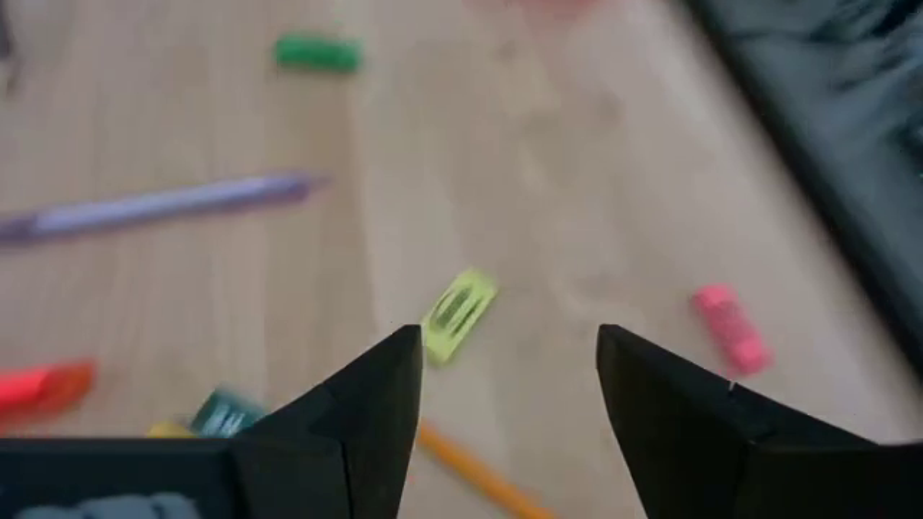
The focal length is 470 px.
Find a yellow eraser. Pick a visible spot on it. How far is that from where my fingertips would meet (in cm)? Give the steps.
Where the fingertips would meet: pixel (508, 341), depth: about 10.9 cm
Yellow eraser: pixel (453, 316), depth: about 21.4 cm
Ahead = object depth - fingertip depth = 21.4 - 10.9 = 10.5 cm
Right of the fingertips: about -1.5 cm
Down from the fingertips: about 0.6 cm
Straight-line distance = sqrt(ahead^2 + right^2 + down^2) = sqrt(10.5^2 + (-1.5)^2 + 0.6^2) = 10.6 cm
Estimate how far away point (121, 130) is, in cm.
22.5
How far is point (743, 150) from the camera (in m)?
0.337
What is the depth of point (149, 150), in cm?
22.3
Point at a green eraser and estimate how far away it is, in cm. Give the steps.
Position in the image: (303, 51)
Edges: (274, 48), (360, 56)
Span in the image = sqrt((360 - 274)^2 + (56 - 48)^2) = 86 px
Real span: about 4.9 cm
Distance = focal length * real span / span in the image = 470 * 4.9 / 86 = 26.8 cm
